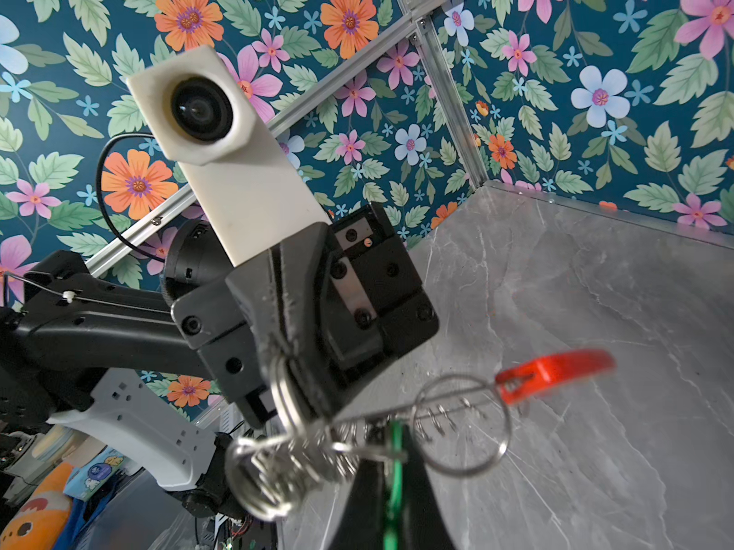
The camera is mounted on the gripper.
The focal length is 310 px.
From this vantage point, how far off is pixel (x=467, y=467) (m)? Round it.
about 0.39 m

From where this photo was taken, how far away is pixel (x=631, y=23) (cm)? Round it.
about 35 cm

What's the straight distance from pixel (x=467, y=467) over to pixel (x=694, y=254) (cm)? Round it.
about 41 cm

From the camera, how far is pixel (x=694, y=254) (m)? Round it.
about 0.39 m

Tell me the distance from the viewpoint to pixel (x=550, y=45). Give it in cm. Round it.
about 44 cm

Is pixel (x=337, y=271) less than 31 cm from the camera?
yes

